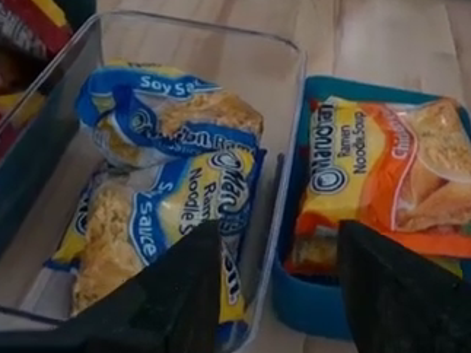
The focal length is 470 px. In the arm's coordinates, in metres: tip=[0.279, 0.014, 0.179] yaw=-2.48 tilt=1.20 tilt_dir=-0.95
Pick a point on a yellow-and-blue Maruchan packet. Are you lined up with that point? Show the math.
Yellow-and-blue Maruchan packet: at (150, 203)
Spot straight below the gripper: below the image
Error right in the image ≈ -0.050 m
Error up in the image ≈ 0.100 m
Image right, in the arm's axes = (cos(yaw), sin(yaw)) = (cos(-2.48), sin(-2.48)) = (-0.789, -0.614)
Image up, in the arm's axes = (-sin(yaw), cos(yaw)) = (0.614, -0.789)
Move = error right × image right + error up × image up = -0.050 × (-0.789, -0.614) + 0.100 × (0.614, -0.789) = (0.101, -0.048) m
New position = tip + move = (0.279, 0.014) + (0.101, -0.048) = (0.380, -0.034) m
Distance to move = √(0.101² + (-0.048)²) = 0.112 m
Lined up (within 0.02 m)? 0.112 ≥ 0.02, so no
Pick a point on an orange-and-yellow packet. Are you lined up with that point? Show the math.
Orange-and-yellow packet: at (394, 165)
Spot straight below the gripper: below the image
Error right in the image ≈ 0.091 m
Error up in the image ≈ 0.147 m
Image right, in the arm's axes = (cos(yaw), sin(yaw)) = (cos(-2.48), sin(-2.48)) = (-0.789, -0.614)
Image up, in the arm's axes = (-sin(yaw), cos(yaw)) = (0.614, -0.789)
Move = error right × image right + error up × image up = 0.091 × (-0.789, -0.614) + 0.147 × (0.614, -0.789) = (0.018, -0.172) m
New position = tip + move = (0.279, 0.014) + (0.018, -0.172) = (0.297, -0.158) m
Distance to move = √(0.018² + (-0.172)²) = 0.173 m
Lined up (within 0.02 m)? 0.173 ≥ 0.02, so no
